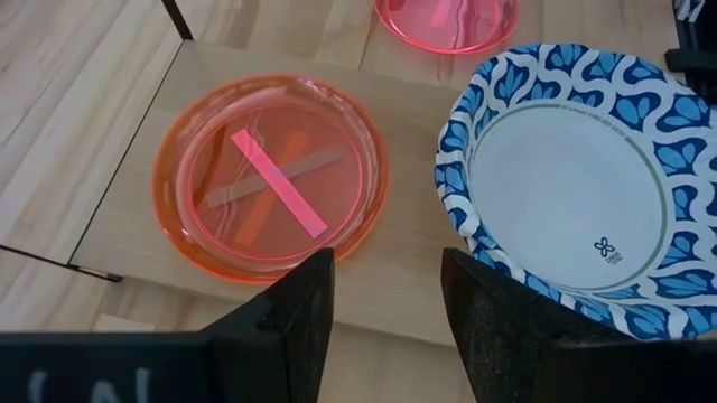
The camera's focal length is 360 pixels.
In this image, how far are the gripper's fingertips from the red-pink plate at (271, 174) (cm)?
about 16.6 cm
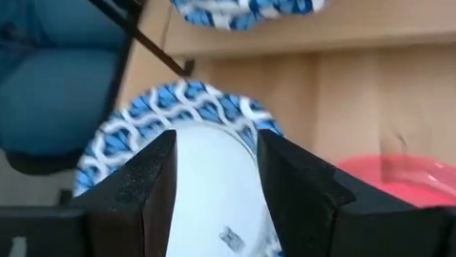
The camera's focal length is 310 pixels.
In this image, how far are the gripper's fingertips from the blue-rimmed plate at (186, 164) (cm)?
about 16.7 cm
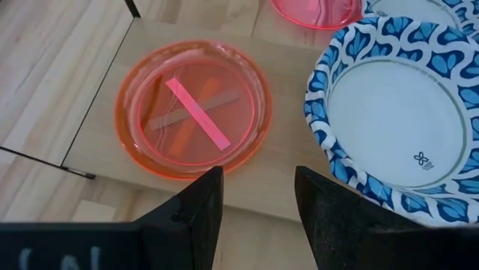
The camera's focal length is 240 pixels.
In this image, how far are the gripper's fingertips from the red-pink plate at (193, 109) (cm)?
about 16.1 cm
